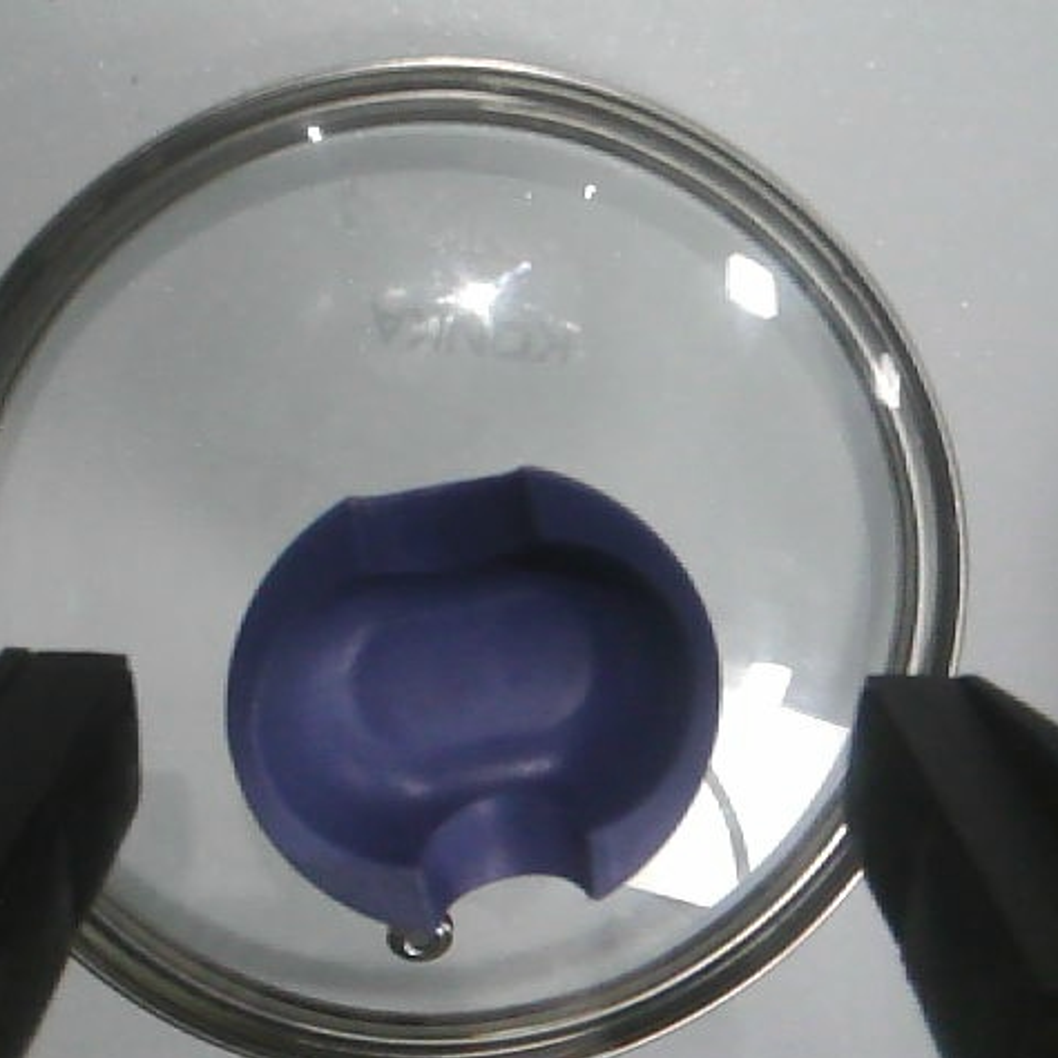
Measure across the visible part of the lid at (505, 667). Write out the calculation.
Real span ≈ 17.4 cm
Endpoints: (165, 136), (717, 997)
Apparent span = √((717 − 165)² + (997 − 136)²) = 1023 px
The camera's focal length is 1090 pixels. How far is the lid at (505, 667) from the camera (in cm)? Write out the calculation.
Depth = focal length × real span ÷ apparent span = 1090 × 17.4 ÷ 1023 = 18.5 cm
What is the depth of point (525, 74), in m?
0.18
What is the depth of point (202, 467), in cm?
18.4
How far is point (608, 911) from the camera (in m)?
0.20
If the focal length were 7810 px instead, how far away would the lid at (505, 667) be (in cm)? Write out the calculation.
Depth = focal length × real span ÷ apparent span = 7810 × 17.4 ÷ 1023 = 132.8 cm
